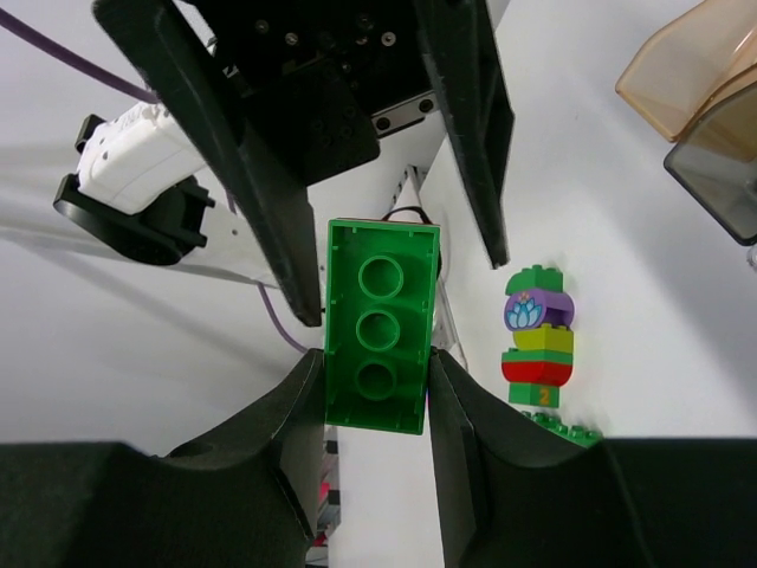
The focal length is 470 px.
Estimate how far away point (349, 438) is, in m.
0.957
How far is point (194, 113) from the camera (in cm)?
15.6
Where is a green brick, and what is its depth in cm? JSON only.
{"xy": [379, 343], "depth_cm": 13.9}
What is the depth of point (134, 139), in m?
0.342
